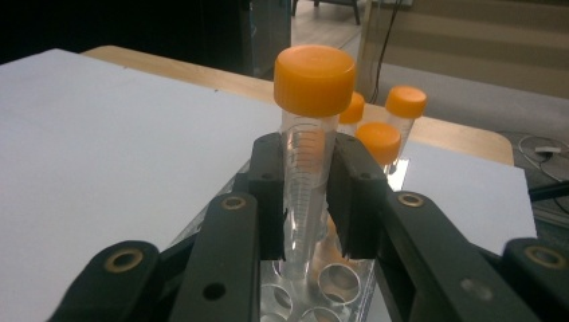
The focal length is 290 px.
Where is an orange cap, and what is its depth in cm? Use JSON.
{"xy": [314, 79], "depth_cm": 6.4}
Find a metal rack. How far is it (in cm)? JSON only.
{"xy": [334, 286], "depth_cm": 13.5}
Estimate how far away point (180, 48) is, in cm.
146.6
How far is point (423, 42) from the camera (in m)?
1.284
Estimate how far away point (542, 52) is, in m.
1.097
